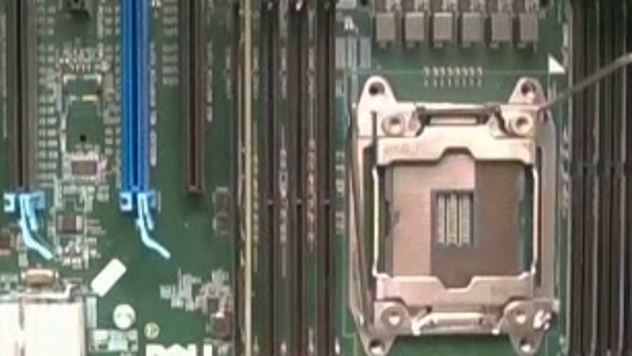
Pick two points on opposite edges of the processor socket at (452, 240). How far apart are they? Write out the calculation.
Real size ≈ 8.6 cm
Endpoints: (452, 103), (452, 334)
Apparent size = 334 - 103 = 231 px
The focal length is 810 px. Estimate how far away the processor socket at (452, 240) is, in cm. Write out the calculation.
Depth = focal length · real size / apparent size = 810 · 8.6 / 231 = 30.2 cm
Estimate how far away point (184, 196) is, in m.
0.303
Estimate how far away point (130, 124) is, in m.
0.293
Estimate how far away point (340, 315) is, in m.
0.305
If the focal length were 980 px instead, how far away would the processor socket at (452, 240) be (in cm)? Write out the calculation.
Depth = focal length · real size / apparent size = 980 · 8.6 / 231 = 36.5 cm
